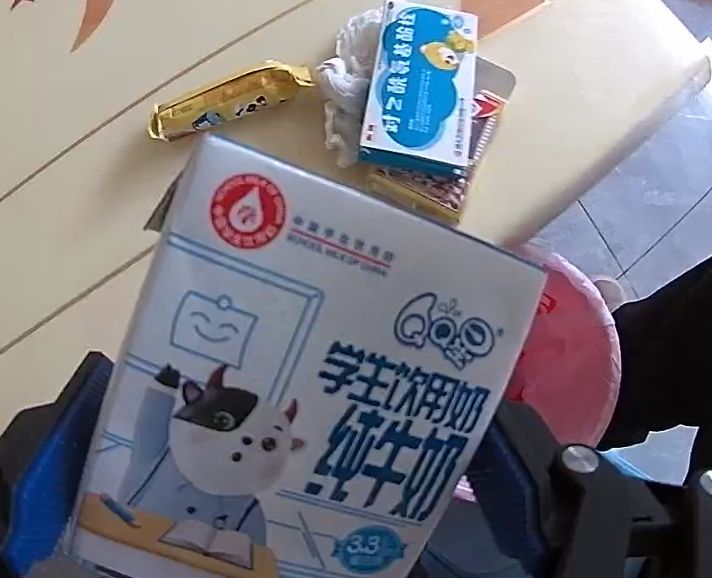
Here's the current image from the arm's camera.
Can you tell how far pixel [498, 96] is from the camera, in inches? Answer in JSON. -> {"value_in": 12.0}
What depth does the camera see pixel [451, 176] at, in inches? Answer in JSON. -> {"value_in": 11.1}
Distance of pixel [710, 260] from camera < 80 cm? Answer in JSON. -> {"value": true}
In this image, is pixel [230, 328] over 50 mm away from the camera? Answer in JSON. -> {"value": true}
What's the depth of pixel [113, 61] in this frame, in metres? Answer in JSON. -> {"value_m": 0.322}
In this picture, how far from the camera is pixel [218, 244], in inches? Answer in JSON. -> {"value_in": 2.9}
